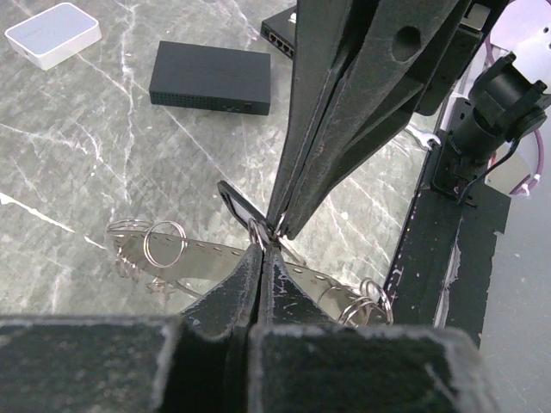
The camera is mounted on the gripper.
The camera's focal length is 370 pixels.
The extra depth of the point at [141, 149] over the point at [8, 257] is 8.7 centimeters.
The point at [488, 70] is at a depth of 42.8 centimeters.
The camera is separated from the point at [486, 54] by 66.9 centimeters.
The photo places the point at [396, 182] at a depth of 50.0 centimeters.
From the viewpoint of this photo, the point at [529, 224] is 49.8 centimeters away.
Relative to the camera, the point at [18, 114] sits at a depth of 46.2 centimeters.
